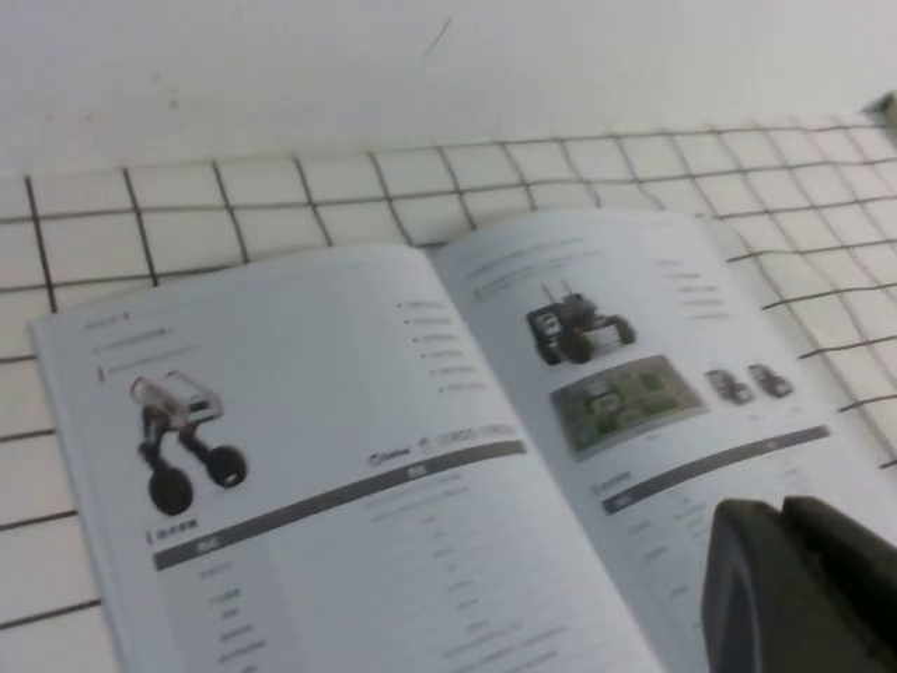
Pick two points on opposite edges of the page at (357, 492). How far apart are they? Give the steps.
Real size ≈ 22.1 cm
Edge pixels: (94, 560), (530, 448)
Apparent size = √((530 - 94)² + (560 - 448)²) = 450 px
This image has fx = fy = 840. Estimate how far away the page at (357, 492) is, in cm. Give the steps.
Depth = focal length · real size / apparent size = 840 · 22.1 / 450 = 41.3 cm
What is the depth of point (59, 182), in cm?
47.7
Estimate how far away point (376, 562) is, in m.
0.400
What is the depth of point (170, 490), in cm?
39.6
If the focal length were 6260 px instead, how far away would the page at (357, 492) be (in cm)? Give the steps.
Depth = focal length · real size / apparent size = 6260 · 22.1 / 450 = 307.4 cm
